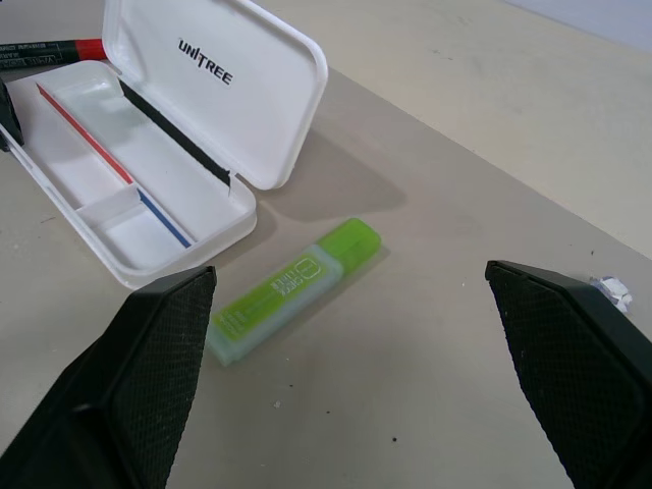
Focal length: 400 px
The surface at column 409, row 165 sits 29.4 centimetres from the camera.
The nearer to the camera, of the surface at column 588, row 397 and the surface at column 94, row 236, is the surface at column 588, row 397.
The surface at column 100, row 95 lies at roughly 31.1 centimetres from the camera.
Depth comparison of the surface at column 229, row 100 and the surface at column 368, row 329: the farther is the surface at column 229, row 100.
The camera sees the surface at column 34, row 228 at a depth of 22.5 centimetres.
